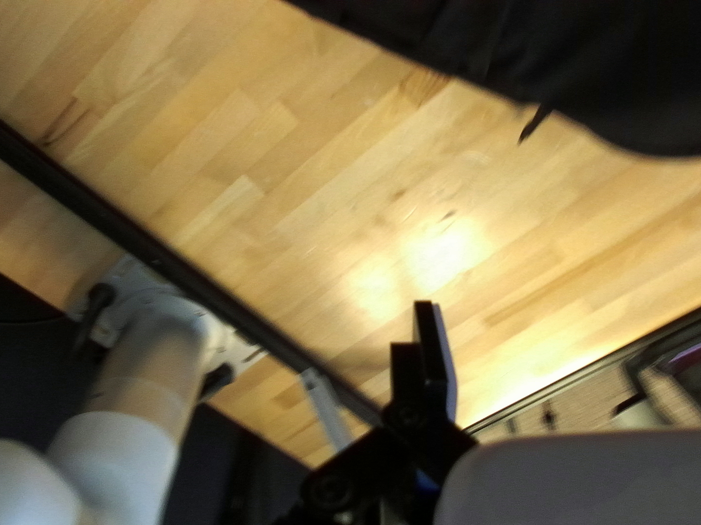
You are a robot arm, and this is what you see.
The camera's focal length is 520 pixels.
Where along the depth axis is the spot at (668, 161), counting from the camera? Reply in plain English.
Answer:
Around 0.459 metres.
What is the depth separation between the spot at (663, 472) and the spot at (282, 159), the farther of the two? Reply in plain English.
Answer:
Something like 0.410 metres.
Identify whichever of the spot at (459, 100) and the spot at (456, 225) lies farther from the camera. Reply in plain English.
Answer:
The more distant is the spot at (456, 225).
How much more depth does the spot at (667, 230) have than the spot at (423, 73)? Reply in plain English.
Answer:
I'd say 0.073 metres.
